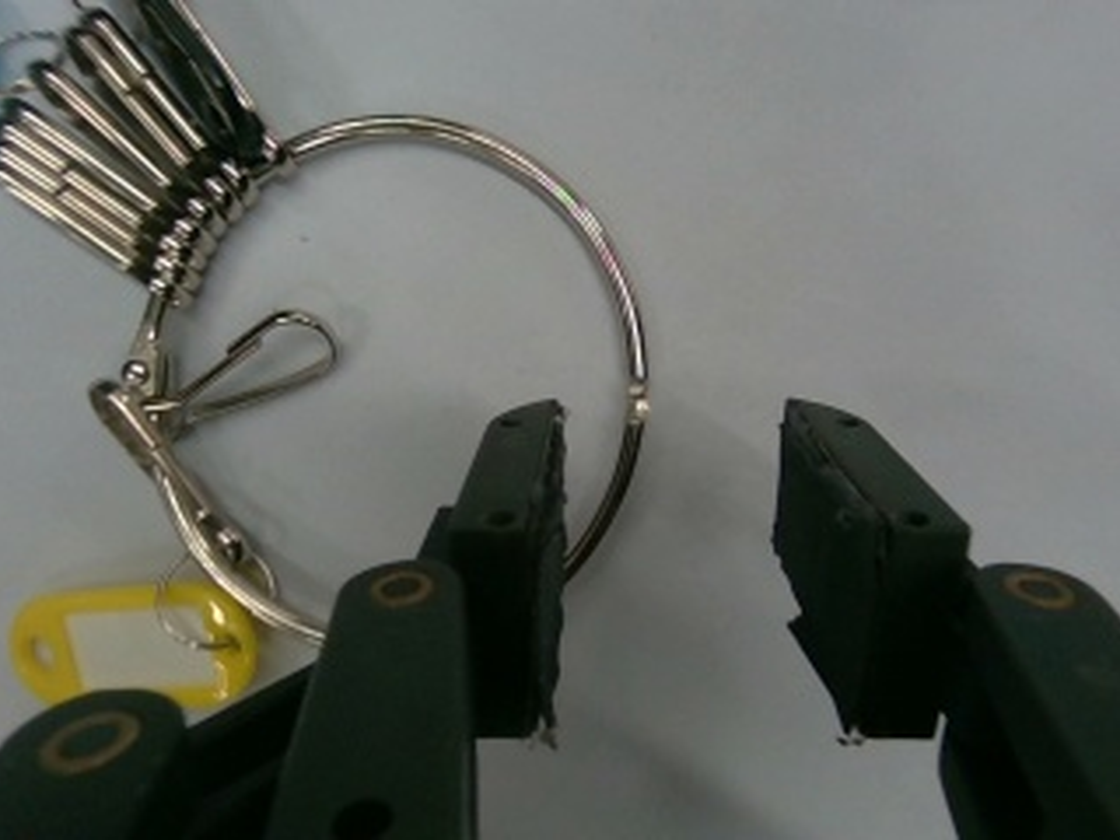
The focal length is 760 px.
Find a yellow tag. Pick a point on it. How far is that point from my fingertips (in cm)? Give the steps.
Where the fingertips would meet: pixel (668, 463), depth ≈ 11.2 cm
Yellow tag: pixel (113, 638), depth ≈ 13.1 cm
Forward = object depth − fingertip depth = 13.1 − 11.2 = 1.9 cm
Right of the fingertips ≈ -9.4 cm
Down from the fingertips ≈ 3.1 cm
Distance = √(forward² + right² + down²) = √(1.9² + (-9.4)² + 3.1²) = 10.1 cm
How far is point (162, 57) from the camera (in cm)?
12.1
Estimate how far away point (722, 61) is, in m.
0.13
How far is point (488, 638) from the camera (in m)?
0.07
